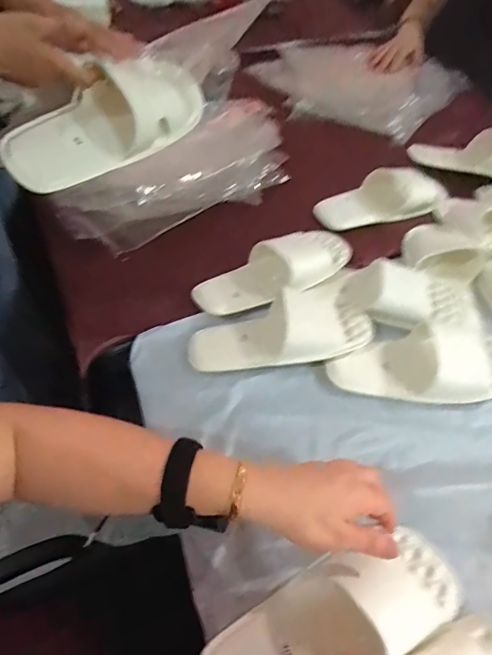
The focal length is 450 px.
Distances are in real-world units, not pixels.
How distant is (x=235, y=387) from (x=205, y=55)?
51.2 centimetres

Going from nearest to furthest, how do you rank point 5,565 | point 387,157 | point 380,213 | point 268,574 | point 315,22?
1. point 268,574
2. point 5,565
3. point 380,213
4. point 387,157
5. point 315,22

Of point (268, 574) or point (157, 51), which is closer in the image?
point (268, 574)

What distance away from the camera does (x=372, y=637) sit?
1.168ft

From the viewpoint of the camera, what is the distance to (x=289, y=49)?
1094 mm

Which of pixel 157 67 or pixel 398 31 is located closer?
pixel 157 67

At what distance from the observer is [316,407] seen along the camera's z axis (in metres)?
0.536

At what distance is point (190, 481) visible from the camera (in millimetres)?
364

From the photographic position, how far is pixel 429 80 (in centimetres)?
107.2

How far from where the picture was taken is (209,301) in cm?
62.3

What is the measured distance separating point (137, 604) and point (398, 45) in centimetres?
128.9

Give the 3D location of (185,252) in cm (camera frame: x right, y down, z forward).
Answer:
(-9.6, -12.0, 73.1)

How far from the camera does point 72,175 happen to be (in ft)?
1.735

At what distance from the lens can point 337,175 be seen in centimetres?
81.0

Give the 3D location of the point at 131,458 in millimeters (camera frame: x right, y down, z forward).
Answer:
(-91, 104, 357)

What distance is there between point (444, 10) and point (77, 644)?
1422 millimetres

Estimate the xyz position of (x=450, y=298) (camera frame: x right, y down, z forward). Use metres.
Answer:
(0.284, -0.040, 0.635)

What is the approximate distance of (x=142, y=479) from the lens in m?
0.352

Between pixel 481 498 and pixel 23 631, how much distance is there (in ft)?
1.615

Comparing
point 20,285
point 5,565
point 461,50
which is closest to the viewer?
point 5,565

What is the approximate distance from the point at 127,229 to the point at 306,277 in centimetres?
29.3

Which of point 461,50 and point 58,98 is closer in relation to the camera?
point 58,98

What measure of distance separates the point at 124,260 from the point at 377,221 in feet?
1.384
